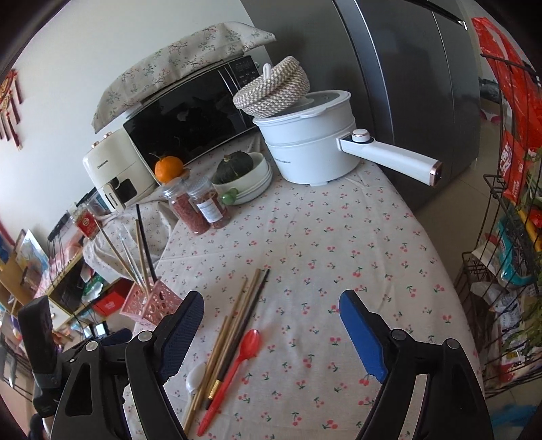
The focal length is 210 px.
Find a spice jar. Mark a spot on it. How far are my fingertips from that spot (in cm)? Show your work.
Where the fingertips would meet: pixel (274, 295), depth ≈ 12.9 cm
Spice jar: pixel (202, 191), depth ≈ 42.4 cm
Forward = object depth - fingertip depth = 42.4 - 12.9 = 29.5 cm
Right of the fingertips ≈ -15.2 cm
Down from the fingertips ≈ -13.6 cm
Total distance = √(forward² + right² + down²) = √(29.5² + (-15.2)² + (-13.6)²) = 35.9 cm
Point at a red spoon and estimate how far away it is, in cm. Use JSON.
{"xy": [251, 341], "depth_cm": 26.1}
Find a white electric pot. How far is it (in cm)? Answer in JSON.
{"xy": [313, 149], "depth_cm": 38.7}
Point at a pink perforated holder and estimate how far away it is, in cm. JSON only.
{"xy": [162, 301], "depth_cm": 28.5}
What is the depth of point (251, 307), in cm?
30.8
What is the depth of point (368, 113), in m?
0.447
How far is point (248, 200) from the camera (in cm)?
51.3
